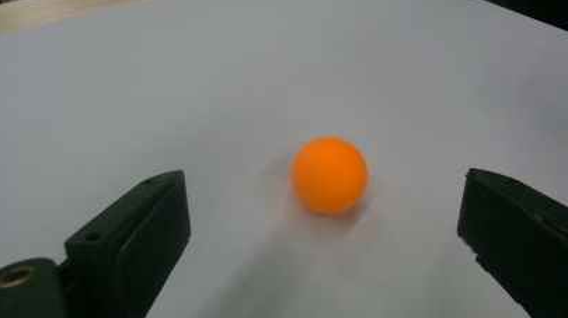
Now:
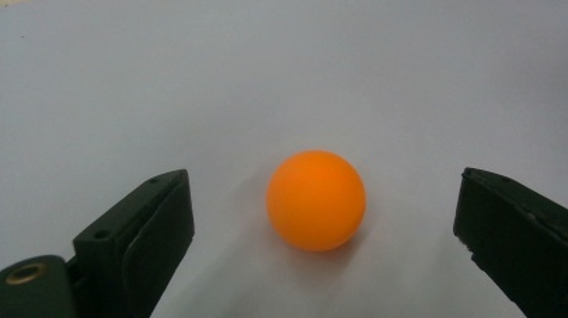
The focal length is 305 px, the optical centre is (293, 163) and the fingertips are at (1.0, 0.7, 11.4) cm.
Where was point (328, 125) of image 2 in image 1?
[336, 122]
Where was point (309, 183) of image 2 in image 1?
[325, 160]
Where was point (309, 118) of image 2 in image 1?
[319, 116]
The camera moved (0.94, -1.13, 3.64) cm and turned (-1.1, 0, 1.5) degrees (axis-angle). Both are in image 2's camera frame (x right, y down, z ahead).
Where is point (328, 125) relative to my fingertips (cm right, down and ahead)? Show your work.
Same point in image 1: (336, 122)
Lens distortion: small
With the camera's turn undone = (336, 122) rotated by (1.1, 0, -1.5) degrees = (335, 115)
Shift in y = 115 - 125 = -10 px
Pixels from centre = 115 - 163 = -48 px
Depth = (focal length · move down - pixels from centre · move ahead) / shift = (305 · (-1.13) - (-48) · 3.64) / (-10) = (-344.65 - (-174.72)) / (-10) = -169.93 / (-10) = 17.0 cm
Right of the camera = (x - centre x) · depth / focal length = (328 - 293) · 17.0 / 305 = 2.0 cm
Down from the camera = (y - centre y) · depth / focal length = (125 - 163) · 17.0 / 305 = -2.1 cm
Offset = (right, down, depth) - fingertips = (2.0, -2.1, 17.0) - (1.0, 0.7, 11.4) = (1.0, -2.8, 5.6) cm
Between the fingers? no
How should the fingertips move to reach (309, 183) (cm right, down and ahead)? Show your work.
Same point in image 1: (325, 160)
Lens distortion: small
With the camera's turn undone = (325, 160) rotated by (1.1, 0, -1.5) degrees = (325, 153)
Shift in y = 153 - 183 = -30 px
Pixels from centre = 153 - 163 = -10 px
Depth = (focal length · move down - pixels from centre · move ahead) / shift = (305 · (-1.13) - (-10) · 3.64) / (-30) = (-344.65 - (-36.4)) / (-30) = -308.25 / (-30) = 10.3 cm
Right of the camera = (x - centre x) · depth / focal length = (309 - 293) · 10.3 / 305 = 0.5 cm
Down from the camera = (y - centre y) · depth / focal length = (183 - 163) · 10.3 / 305 = 0.7 cm
Offset = (right, down, depth) - fingertips = (0.5, 0.7, 10.3) - (1.0, 0.7, 11.4) = (-0.5, 0.0, -1.1) cm
Between the fingers? yes
